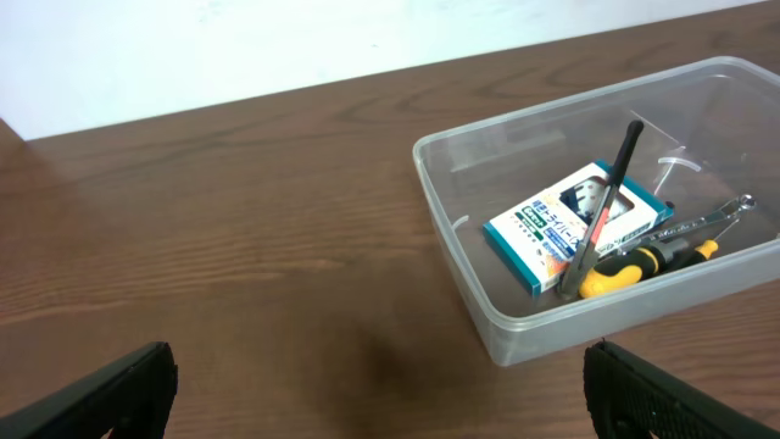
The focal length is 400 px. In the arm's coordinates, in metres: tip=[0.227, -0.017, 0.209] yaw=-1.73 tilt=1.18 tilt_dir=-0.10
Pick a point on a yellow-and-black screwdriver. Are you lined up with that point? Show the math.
Yellow-and-black screwdriver: at (631, 267)
Where the gripper would land if it went straight down: below the image
Gap right in the image ≈ 0.167 m
Gap up in the image ≈ 0.140 m
Image right, in the arm's axes = (cos(yaw), sin(yaw)) = (cos(-1.73), sin(-1.73)) = (-0.159, -0.987)
Image up, in the arm's axes = (-sin(yaw), cos(yaw)) = (0.987, -0.159)
Move = gap right × image right + gap up × image up = 0.167 × (-0.159, -0.987) + 0.140 × (0.987, -0.159) = (0.112, -0.187) m
New position = tip + move = (0.227, -0.017) + (0.112, -0.187) = (0.339, -0.204) m
Distance to move = √(0.112² + (-0.187)²) = 0.218 m
Lined up (within 0.02 m)? 0.218 ≥ 0.02, so no
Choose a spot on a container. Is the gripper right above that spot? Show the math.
Container: at (705, 104)
Where the gripper would land if it went straight down: below the image
Gap right in the image ≈ 0.285 m
Gap up in the image ≈ 0.299 m
Image right, in the arm's axes = (cos(yaw), sin(yaw)) = (cos(-1.73), sin(-1.73)) = (-0.159, -0.987)
Image up, in the arm's axes = (-sin(yaw), cos(yaw)) = (0.987, -0.159)
Move = gap right × image right + gap up × image up = 0.285 × (-0.159, -0.987) + 0.299 × (0.987, -0.159) = (0.250, -0.329) m
New position = tip + move = (0.227, -0.017) + (0.250, -0.329) = (0.477, -0.346) m
Distance to move = √(0.250² + (-0.329)²) = 0.413 m
Lined up (within 0.02 m)? 0.413 ≥ 0.02, so no
